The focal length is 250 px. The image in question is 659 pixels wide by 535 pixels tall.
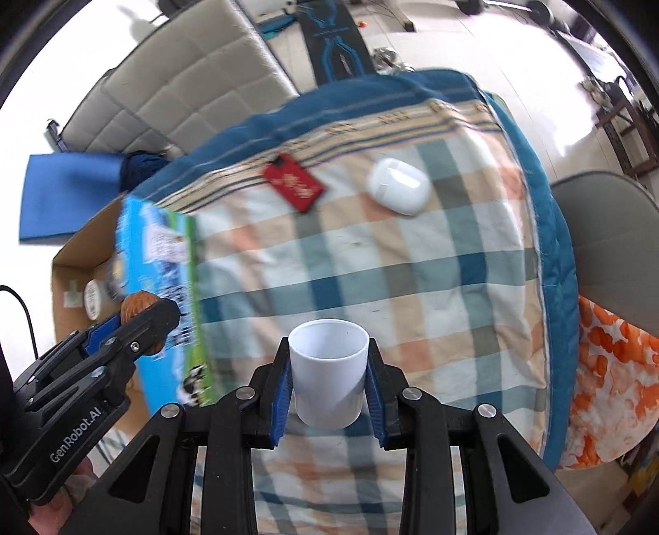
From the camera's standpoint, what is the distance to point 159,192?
12.08 inches

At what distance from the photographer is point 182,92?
44.3 centimetres

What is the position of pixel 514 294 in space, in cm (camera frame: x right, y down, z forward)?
(18.9, 1.6, 20.6)

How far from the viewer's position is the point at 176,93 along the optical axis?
0.438 m

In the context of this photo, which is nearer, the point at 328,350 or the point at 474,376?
the point at 328,350

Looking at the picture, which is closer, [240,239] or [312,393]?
[312,393]

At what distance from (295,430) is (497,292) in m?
0.275

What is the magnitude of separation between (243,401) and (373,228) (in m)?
0.208

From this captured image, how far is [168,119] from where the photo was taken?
0.517m

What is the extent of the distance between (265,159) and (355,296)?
192mm

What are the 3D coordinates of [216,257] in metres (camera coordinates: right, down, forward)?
(-0.138, -0.027, 0.288)

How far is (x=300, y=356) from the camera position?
0.307 feet

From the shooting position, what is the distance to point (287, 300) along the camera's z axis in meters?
0.269

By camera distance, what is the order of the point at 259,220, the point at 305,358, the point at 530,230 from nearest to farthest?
the point at 305,358, the point at 530,230, the point at 259,220

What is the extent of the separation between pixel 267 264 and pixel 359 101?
21.6cm

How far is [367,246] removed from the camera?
0.247m

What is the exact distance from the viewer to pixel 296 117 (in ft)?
0.840

